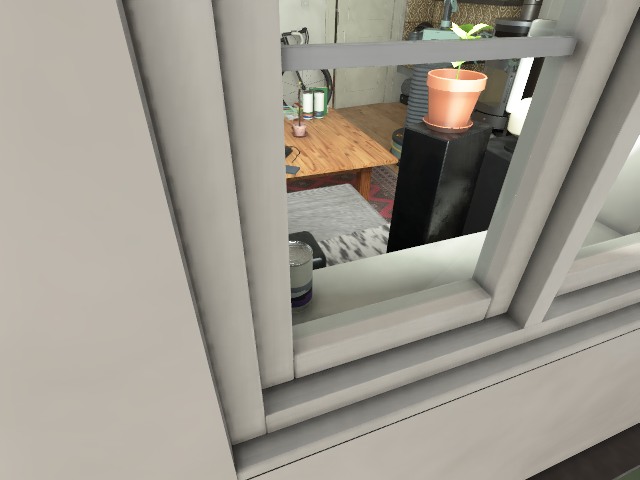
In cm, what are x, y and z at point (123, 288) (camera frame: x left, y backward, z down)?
(15.6, -29.2, 3.9)

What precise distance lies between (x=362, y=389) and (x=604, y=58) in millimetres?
557

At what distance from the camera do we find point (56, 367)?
1.020 ft

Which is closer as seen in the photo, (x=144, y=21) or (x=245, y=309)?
(x=144, y=21)

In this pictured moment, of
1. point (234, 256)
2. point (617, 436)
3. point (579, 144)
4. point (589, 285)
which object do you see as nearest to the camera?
point (234, 256)

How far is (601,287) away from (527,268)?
0.887ft

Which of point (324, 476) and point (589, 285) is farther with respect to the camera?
point (589, 285)

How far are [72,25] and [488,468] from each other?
120.7 cm

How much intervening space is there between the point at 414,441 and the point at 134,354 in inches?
22.18

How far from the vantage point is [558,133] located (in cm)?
48.9

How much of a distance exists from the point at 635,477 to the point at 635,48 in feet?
17.83

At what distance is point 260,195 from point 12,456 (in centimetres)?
34.2

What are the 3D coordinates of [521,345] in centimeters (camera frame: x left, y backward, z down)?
(-39.0, -71.1, 20.4)

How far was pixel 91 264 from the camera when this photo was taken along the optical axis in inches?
10.71

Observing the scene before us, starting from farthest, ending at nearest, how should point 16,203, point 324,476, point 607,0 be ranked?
point 324,476, point 607,0, point 16,203

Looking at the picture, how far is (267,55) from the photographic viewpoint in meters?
0.31

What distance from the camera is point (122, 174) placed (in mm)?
245

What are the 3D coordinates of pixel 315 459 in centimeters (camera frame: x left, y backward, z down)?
(0.7, -58.0, 34.6)

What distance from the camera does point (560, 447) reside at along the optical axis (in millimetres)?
1138

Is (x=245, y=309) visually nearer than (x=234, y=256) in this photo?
No

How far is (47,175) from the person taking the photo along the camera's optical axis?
0.23 meters

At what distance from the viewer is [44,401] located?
326 mm

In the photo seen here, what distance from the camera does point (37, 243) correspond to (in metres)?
0.25
